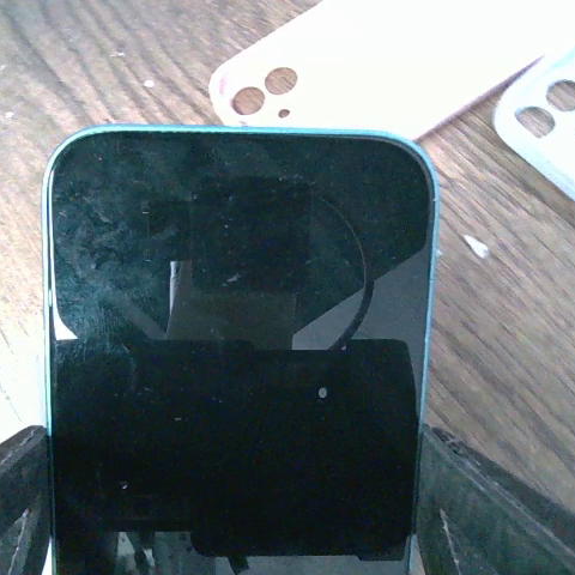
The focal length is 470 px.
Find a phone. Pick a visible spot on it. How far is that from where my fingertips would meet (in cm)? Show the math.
Where the fingertips would meet: at (234, 456), depth ≈ 9.5 cm
Phone: at (241, 272), depth ≈ 8.4 cm
Ahead = object depth − fingertip depth = 8.4 − 9.5 = -1.1 cm
Right of the fingertips ≈ 0.1 cm
Down from the fingertips ≈ -3.7 cm
Total distance = √(ahead² + right² + down²) = √((-1.1)² + 0.1² + (-3.7)²) = 3.9 cm
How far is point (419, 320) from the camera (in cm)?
8.5
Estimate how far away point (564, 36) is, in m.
0.19
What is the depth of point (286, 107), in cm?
21.1
